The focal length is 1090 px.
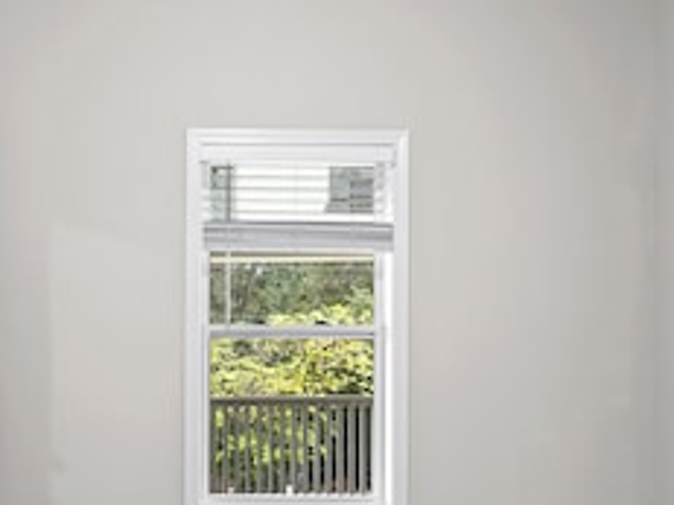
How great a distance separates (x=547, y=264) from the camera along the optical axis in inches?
186

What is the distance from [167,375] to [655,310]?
6.75 ft

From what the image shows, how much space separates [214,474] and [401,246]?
126 centimetres

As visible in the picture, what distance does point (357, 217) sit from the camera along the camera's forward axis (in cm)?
475

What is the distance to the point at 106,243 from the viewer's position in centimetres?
451

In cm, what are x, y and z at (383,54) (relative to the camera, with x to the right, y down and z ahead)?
(18, -83, 472)

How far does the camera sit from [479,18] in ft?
15.7

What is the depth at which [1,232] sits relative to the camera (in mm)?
4462

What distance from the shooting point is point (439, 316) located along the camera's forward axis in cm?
465

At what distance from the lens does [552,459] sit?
464 cm

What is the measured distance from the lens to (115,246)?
4517mm

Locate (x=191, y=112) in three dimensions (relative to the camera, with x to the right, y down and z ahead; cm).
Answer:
(-62, -59, 461)

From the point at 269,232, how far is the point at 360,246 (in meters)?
0.39

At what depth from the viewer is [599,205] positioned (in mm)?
4751

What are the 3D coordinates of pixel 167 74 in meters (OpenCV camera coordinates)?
(-0.72, -0.74, 4.61)

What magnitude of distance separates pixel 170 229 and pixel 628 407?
2060 mm

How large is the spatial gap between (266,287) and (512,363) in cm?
108

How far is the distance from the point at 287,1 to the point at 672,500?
2589 millimetres
